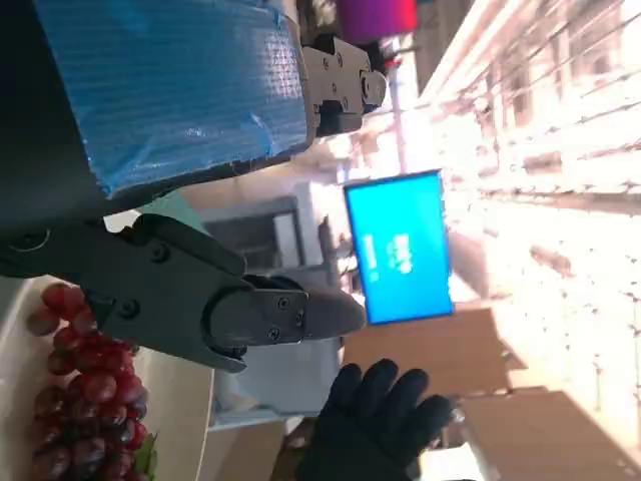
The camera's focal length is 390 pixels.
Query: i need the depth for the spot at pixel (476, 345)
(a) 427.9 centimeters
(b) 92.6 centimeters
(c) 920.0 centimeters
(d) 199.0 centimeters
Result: (a) 427.9 centimeters
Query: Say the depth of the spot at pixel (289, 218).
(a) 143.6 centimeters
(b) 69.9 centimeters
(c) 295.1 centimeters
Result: (a) 143.6 centimeters
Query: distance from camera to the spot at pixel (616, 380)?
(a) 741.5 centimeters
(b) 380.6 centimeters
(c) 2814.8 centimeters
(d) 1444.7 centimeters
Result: (b) 380.6 centimeters
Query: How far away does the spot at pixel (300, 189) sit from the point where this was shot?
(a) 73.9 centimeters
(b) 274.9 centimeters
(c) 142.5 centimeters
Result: (c) 142.5 centimeters
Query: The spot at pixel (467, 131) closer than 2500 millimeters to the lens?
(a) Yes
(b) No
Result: (b) No
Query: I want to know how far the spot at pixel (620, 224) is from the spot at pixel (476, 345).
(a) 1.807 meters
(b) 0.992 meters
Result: (a) 1.807 meters
